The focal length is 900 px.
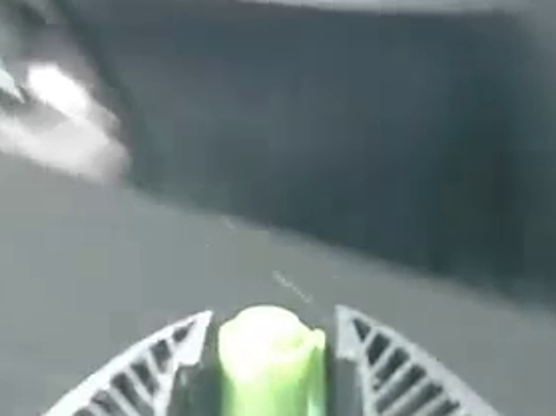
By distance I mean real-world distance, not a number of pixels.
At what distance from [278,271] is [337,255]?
1.60 inches

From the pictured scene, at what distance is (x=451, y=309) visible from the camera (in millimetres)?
529

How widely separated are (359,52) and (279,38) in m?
0.06

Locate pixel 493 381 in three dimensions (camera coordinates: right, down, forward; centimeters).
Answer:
(11.5, 9.2, 48.1)

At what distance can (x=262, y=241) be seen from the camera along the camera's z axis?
1.953 feet

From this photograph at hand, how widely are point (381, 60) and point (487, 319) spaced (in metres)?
0.21

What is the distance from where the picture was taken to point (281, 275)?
0.56m

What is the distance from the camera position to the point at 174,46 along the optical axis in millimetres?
686

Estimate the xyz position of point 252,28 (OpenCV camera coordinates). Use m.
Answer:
(-0.019, -0.130, 0.650)

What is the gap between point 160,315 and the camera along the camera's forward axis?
53.7 centimetres

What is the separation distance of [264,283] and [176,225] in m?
0.09

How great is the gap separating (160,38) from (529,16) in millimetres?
274

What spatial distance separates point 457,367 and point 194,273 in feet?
0.57

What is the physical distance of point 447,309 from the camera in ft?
1.74

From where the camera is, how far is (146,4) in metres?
0.67

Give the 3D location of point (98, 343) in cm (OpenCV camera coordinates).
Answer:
(-10.1, 7.6, 51.9)

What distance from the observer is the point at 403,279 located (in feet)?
1.82

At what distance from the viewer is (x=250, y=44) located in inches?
25.94
